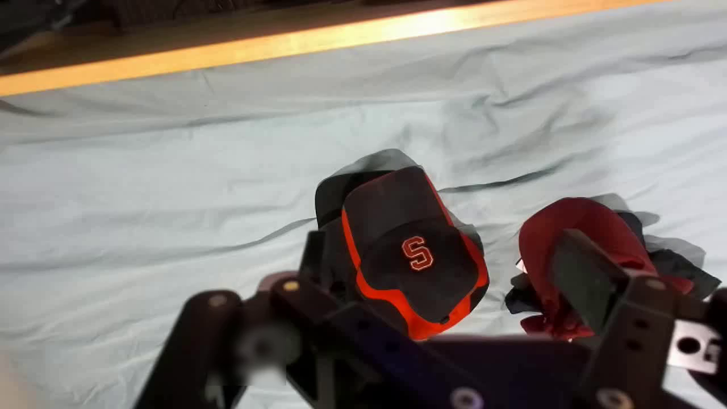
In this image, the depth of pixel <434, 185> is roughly 59 centimeters.
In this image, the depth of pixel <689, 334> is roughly 11 centimeters.
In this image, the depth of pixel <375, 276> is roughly 55 centimeters.
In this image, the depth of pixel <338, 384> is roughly 10 centimeters.
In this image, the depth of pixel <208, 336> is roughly 9 centimeters.
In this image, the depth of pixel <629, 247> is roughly 51 centimeters.
